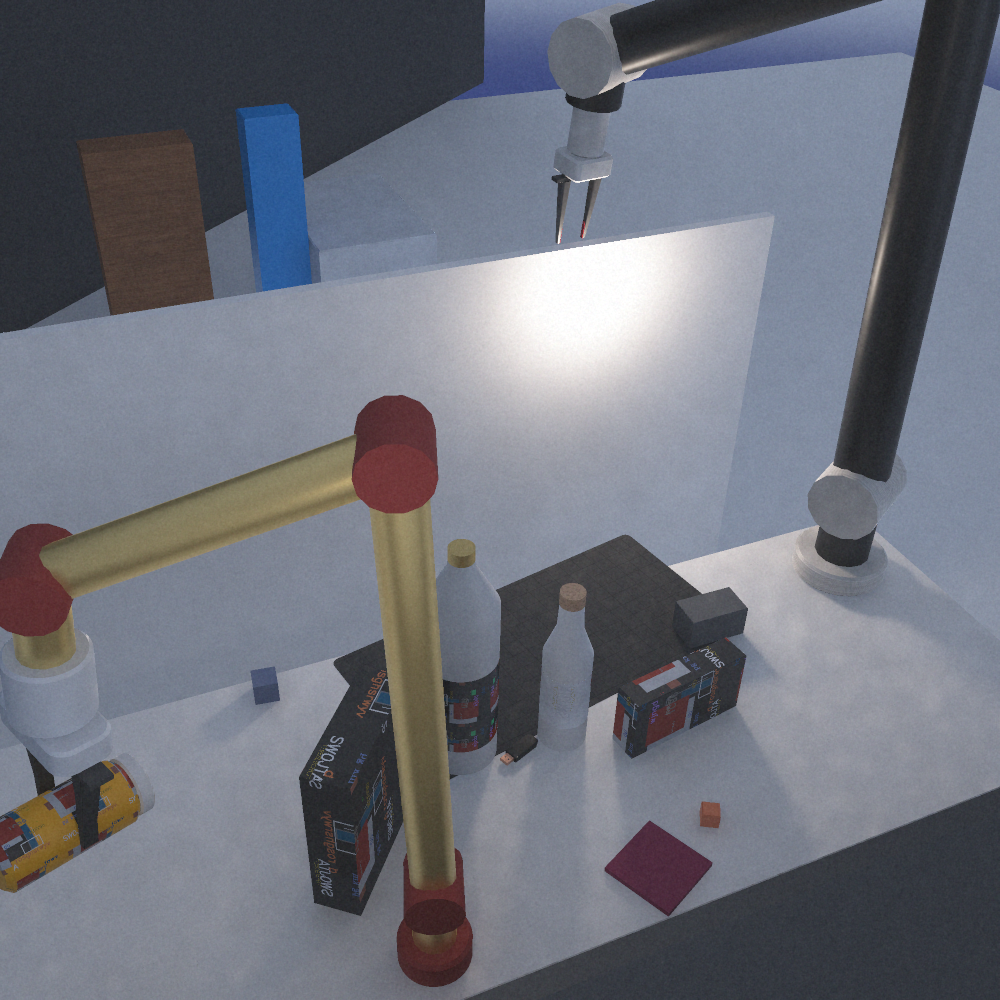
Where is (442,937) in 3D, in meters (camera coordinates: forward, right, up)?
(1.107, -0.056, -0.427)

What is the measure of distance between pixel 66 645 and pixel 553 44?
1.026 meters

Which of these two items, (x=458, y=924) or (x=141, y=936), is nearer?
(x=458, y=924)

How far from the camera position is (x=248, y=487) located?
0.795 m

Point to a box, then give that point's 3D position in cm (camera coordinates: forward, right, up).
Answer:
[352, 796], at (108.2, -14.1, -28.3)

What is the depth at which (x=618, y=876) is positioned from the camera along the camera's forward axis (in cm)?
123.2

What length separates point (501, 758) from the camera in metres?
1.361

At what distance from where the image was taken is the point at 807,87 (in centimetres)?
606.0

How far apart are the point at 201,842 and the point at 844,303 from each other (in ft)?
10.783

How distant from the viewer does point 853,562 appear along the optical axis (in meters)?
1.623

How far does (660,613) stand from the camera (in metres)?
1.588

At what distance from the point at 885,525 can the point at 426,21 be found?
3.585 metres

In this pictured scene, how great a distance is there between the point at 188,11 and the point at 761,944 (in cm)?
386.5

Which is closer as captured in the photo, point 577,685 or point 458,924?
point 458,924

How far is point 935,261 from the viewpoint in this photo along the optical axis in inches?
53.70

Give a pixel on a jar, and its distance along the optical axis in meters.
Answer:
[55,823], 0.959 meters

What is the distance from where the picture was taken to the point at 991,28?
121.3 centimetres

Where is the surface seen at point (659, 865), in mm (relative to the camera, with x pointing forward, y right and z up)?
(1244, 175, -401)

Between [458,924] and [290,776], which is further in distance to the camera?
[290,776]
